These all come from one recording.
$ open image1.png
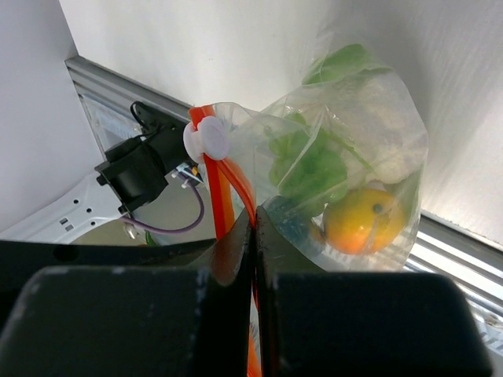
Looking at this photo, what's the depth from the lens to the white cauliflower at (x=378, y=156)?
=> 0.270 metres.
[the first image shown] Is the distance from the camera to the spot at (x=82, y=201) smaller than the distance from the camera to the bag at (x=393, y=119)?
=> Nope.
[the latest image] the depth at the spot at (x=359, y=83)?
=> 0.272 metres.
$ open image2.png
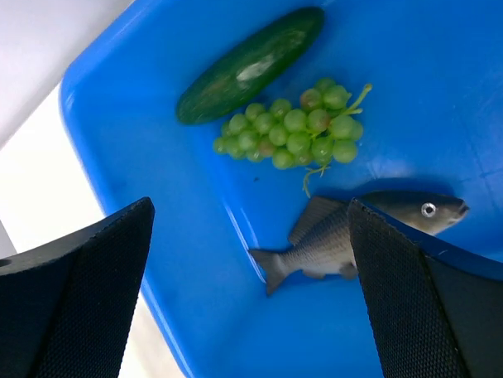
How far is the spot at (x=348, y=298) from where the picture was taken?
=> 0.294 metres.
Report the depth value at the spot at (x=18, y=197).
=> 0.571 metres.
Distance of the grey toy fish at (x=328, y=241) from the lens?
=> 0.286 metres.
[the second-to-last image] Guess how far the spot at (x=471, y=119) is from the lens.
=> 0.248 metres.
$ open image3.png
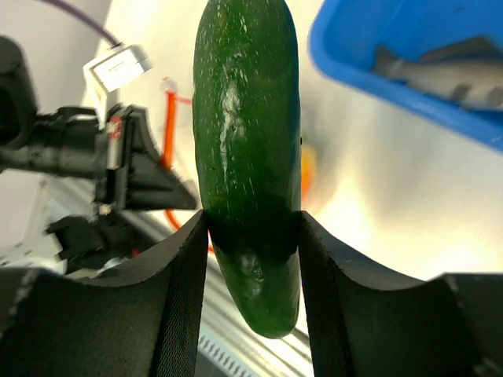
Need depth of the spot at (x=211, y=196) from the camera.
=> 0.130 metres.
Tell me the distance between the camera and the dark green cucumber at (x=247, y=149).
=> 0.116 metres.
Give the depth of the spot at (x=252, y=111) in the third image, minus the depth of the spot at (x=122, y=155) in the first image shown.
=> -0.302 metres.
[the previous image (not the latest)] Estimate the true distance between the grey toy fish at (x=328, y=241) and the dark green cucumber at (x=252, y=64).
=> 0.167 metres.
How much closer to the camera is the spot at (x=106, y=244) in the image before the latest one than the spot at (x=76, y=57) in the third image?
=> 0.533 metres.
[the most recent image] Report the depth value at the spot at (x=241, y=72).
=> 0.110 metres.
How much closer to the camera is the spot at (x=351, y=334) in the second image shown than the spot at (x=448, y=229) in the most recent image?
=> 0.113 metres.
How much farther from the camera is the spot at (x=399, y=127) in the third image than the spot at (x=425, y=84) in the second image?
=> 0.134 metres.
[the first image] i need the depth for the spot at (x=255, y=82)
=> 0.360 metres.
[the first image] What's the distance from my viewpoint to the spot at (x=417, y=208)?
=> 0.301 metres.
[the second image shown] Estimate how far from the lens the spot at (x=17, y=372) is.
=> 0.069 metres.
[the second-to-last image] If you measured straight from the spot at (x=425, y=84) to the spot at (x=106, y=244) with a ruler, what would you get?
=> 0.260 metres.
